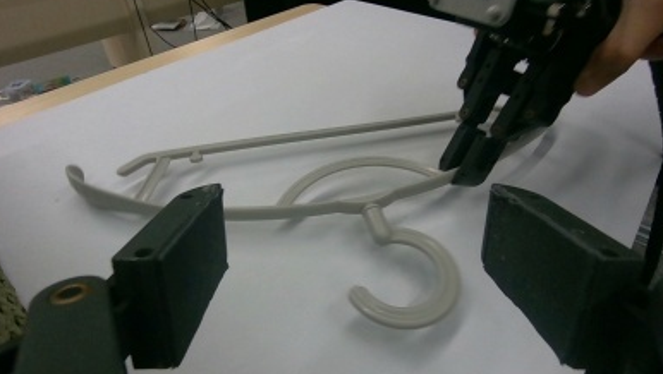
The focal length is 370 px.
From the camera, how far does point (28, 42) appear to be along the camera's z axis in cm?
122.1

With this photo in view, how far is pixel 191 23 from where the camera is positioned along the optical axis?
2.069 m

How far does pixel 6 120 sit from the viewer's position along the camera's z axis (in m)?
0.398

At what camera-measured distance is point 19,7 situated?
116.1 centimetres

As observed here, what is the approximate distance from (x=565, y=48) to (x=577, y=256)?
0.183 m

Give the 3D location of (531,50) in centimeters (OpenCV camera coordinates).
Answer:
(11.7, -8.0, 21.7)

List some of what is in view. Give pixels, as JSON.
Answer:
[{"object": "hanger", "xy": [304, 208]}]

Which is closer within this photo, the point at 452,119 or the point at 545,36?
the point at 545,36

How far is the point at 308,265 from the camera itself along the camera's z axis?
9.40 inches

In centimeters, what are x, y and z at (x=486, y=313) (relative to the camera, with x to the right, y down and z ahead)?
(8.8, 7.2, 21.4)

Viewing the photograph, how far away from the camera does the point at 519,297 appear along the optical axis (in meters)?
0.089

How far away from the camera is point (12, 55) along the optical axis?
1210 mm

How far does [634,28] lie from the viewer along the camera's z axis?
198mm

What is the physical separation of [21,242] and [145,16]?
1.459 m

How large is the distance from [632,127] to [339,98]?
0.931 feet

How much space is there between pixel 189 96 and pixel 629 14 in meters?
0.374

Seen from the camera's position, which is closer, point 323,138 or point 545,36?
point 545,36

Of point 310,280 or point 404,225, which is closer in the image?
point 310,280
